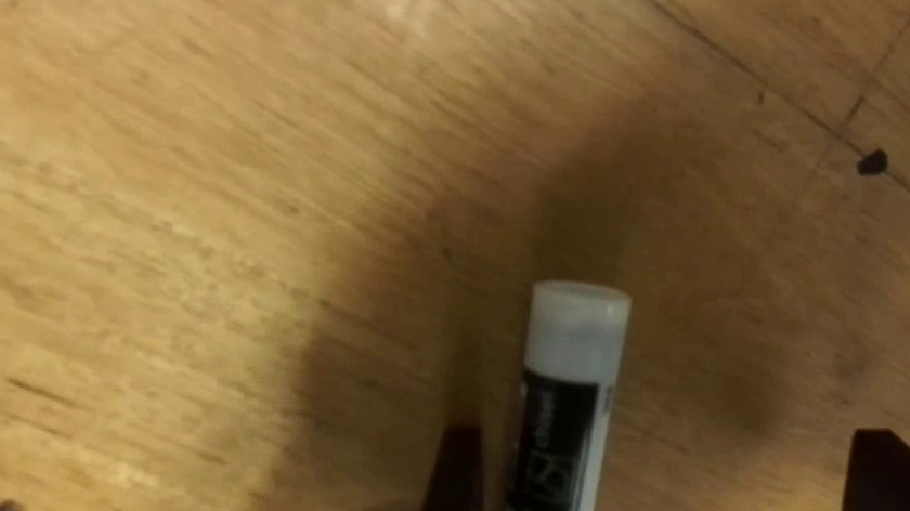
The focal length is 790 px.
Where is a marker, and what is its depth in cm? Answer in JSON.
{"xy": [561, 436], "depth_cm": 14.1}
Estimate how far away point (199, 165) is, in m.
0.13
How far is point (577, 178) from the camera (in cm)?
14.7
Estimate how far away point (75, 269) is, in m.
0.13
